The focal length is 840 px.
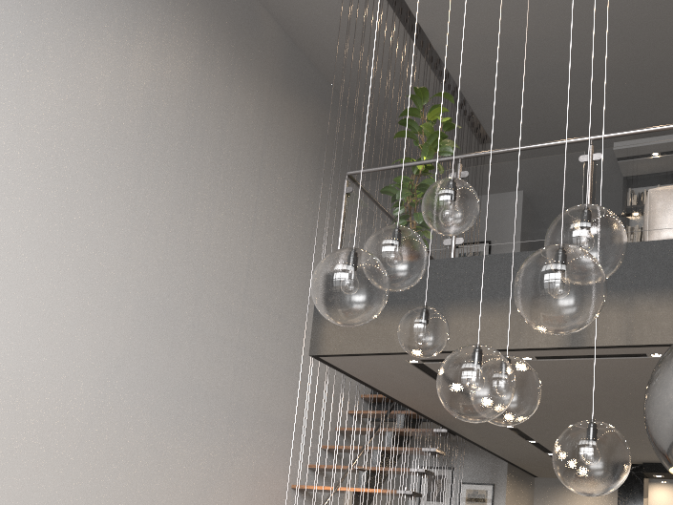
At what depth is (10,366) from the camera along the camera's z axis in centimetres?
478

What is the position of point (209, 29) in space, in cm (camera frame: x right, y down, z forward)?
(-99, -171, 690)

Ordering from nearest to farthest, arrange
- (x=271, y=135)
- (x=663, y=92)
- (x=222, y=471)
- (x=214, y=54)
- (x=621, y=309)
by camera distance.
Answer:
1. (x=621, y=309)
2. (x=222, y=471)
3. (x=214, y=54)
4. (x=271, y=135)
5. (x=663, y=92)

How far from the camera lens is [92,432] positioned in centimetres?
527

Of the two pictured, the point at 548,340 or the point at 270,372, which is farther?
the point at 270,372

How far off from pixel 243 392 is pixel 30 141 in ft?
8.72

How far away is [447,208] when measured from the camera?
238 cm

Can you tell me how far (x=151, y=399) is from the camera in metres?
5.81

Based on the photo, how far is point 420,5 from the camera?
292 inches

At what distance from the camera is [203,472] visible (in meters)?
6.23

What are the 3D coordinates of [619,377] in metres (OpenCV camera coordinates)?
(1.78, 0.78, 5.18)

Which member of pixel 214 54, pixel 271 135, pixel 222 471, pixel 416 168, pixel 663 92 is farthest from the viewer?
pixel 663 92

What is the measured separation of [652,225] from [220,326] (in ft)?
11.0

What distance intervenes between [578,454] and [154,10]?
4.93 m

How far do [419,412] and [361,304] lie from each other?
4708mm

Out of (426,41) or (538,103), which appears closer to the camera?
(426,41)

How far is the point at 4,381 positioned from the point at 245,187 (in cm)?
294

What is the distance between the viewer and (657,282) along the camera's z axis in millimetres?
4583

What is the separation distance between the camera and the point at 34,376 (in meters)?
4.93

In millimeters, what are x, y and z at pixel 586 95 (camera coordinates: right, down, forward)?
(2408, -1479, 8355)

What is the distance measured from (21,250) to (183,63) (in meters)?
2.22

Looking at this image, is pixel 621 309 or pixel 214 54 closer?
pixel 621 309

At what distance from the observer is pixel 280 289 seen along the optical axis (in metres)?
7.46
